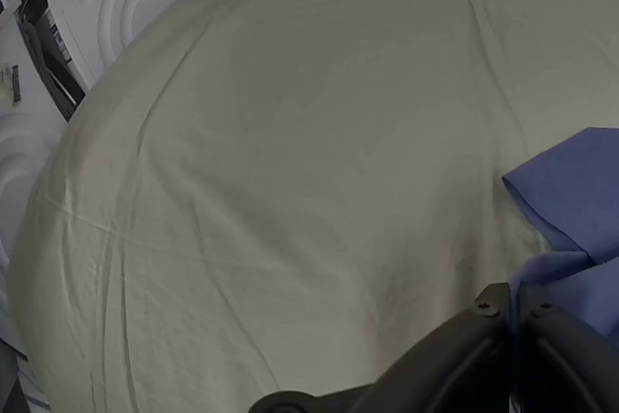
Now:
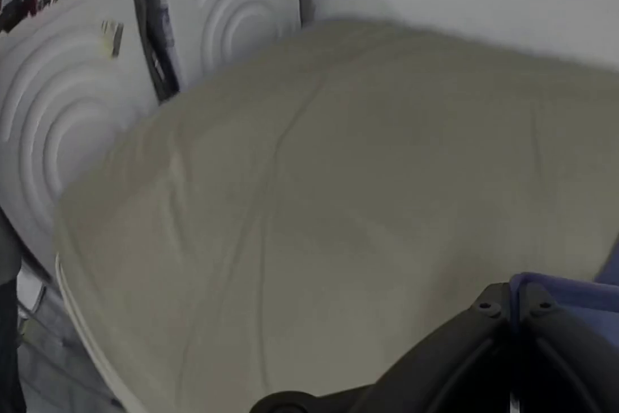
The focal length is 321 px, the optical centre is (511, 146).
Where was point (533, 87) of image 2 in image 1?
out of view
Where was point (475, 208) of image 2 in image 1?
[366, 132]
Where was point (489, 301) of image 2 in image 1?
on the gripper
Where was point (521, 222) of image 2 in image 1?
[445, 139]
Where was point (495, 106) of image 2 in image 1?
out of view
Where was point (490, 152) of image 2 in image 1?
[397, 43]
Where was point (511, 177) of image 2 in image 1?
[429, 69]
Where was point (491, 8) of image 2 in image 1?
out of view
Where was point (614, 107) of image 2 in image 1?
out of view
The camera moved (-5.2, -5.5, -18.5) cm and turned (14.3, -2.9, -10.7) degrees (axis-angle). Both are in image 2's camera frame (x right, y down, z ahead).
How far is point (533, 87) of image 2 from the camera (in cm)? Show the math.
In image 1: out of view, so can't triangulate
Depth by eye: about 74.8 cm
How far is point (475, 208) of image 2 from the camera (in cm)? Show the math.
In image 1: (366, 132)
Lens distortion: too large to triangulate
Depth by eye: about 41.9 cm
